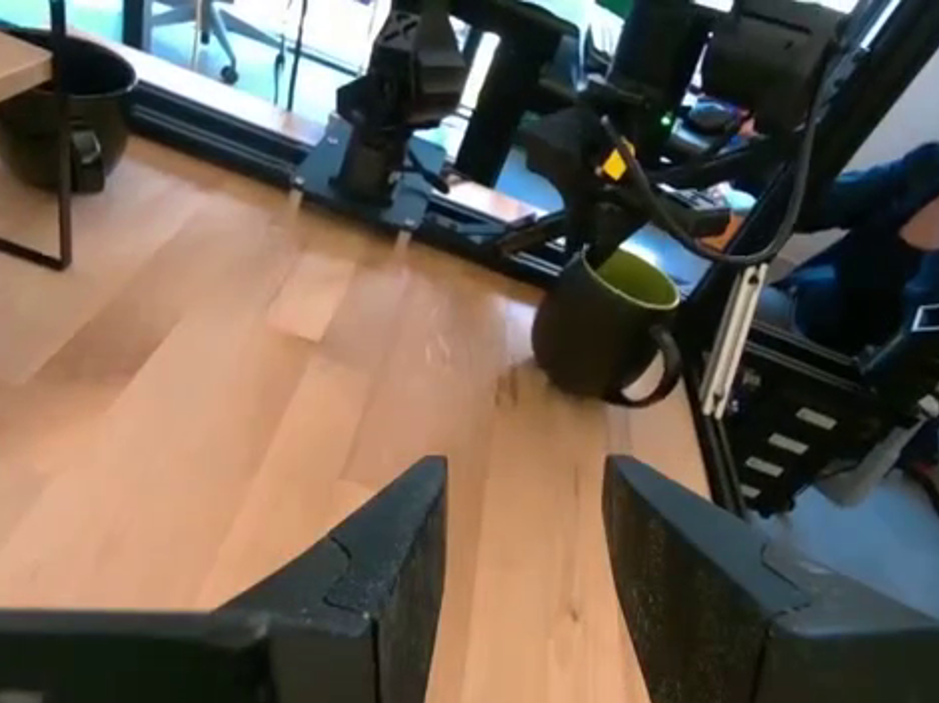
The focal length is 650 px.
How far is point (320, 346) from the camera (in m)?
0.479
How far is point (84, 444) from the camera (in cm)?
35.5
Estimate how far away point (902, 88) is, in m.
0.512
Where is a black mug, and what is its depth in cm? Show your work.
Location: (602, 322)
Edge pixels: (532, 329), (668, 329)
Size in the image = 668 - 532 = 136 px
Physical size: about 10.8 cm
Distance from the camera = focal length * physical size / size in the image = 650 * 10.8 / 136 = 51.6 cm
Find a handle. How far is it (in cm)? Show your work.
Location: (86, 146)
Edge pixels: (85, 126), (89, 191)
Size in the image = sqrt((89 - 85)^2 + (191 - 126)^2) = 65 px
Physical size: about 4.7 cm
Distance from the camera = focal length * physical size / size in the image = 650 * 4.7 / 65 = 47.0 cm
